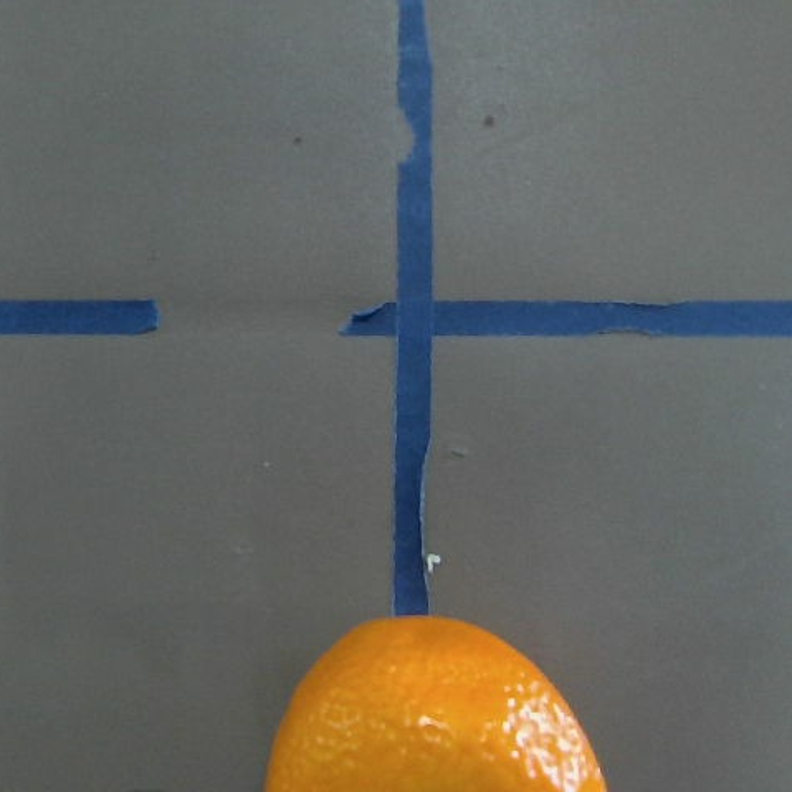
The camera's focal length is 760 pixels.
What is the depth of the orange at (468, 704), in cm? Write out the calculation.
Actual size: about 6.0 cm
Edges: (291, 704), (566, 704)
Size in pixels = 566 - 291 = 275 px
Distance = focal length * actual size / size in pixels = 760 * 6.0 / 275 = 16.6 cm
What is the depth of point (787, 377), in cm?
20.7
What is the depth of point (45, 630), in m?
0.209
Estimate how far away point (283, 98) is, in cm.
22.3
